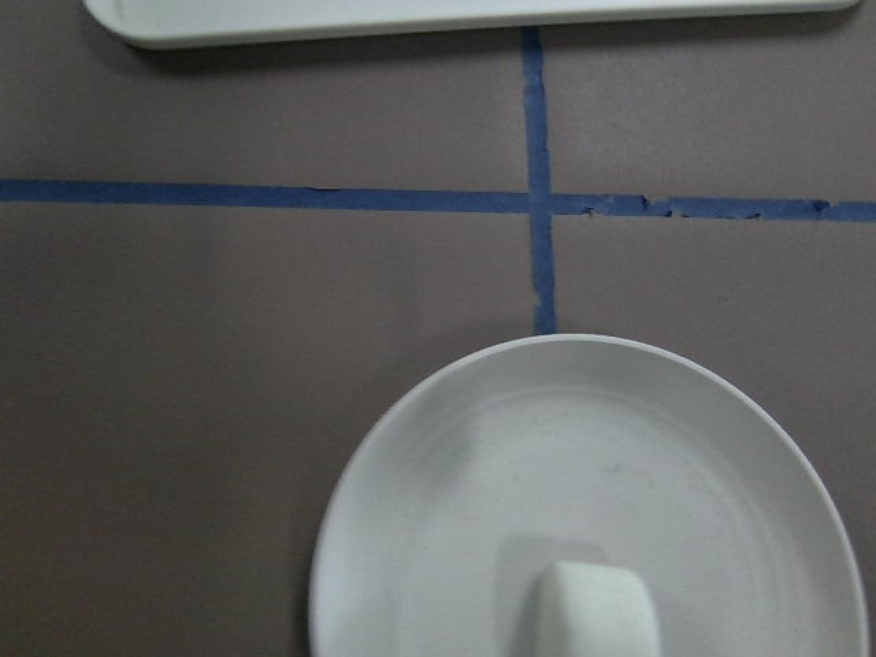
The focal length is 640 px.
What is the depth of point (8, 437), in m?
0.257
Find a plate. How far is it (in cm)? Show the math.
Position in the image: (570, 448)
Opposite edges: (333, 496), (828, 496)
Span in pixels = 828 − 333 = 495 px
Physical span ≈ 18.7 cm
Depth = focal length × physical span ÷ span in pixels = 640 × 18.7 ÷ 495 = 24.2 cm
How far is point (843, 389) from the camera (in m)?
0.277
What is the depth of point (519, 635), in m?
0.247
